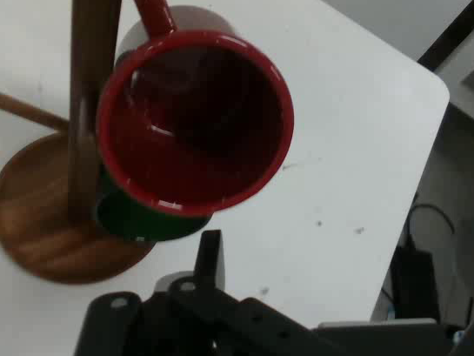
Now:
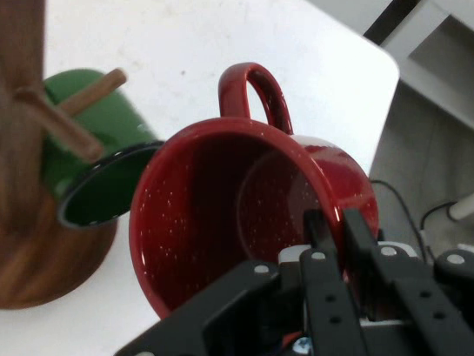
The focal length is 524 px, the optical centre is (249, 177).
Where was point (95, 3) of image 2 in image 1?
hidden
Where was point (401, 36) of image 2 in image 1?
[454, 62]
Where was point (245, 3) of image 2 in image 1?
[307, 28]
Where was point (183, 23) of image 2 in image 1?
hidden
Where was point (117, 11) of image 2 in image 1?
hidden
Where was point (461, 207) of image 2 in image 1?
out of view
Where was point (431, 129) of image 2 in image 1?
out of view
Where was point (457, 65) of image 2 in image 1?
out of view
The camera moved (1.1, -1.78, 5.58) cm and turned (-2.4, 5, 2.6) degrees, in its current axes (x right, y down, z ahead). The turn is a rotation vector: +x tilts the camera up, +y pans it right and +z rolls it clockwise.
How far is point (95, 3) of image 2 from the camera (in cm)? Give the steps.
Match in image 1: hidden, so can't triangulate
Depth ~ 52.0 cm
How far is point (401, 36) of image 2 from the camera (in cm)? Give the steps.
Match in image 1: (454, 62)
Lens distortion: small
Without the rotation = (454, 62) rotated by (2.4, -5, -2.6) degrees = (399, 34)
Shift in x = 399 - 401 = -2 px, too small to triangulate
Depth ~ 110.6 cm
